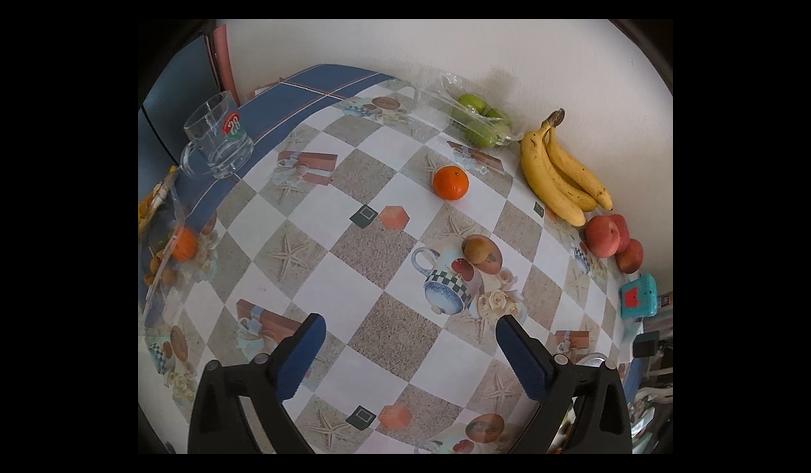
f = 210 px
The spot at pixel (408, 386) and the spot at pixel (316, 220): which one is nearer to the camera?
The spot at pixel (408, 386)
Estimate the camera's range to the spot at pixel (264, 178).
About 204 millimeters
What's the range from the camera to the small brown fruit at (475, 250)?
About 196 millimeters
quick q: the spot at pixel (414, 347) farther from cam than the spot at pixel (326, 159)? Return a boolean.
False
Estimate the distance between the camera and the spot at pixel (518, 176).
About 275 millimeters
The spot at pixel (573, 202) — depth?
About 240 millimeters
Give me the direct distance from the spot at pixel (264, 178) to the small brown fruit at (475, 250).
About 271 millimeters
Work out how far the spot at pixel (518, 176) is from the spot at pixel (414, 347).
About 284 millimeters
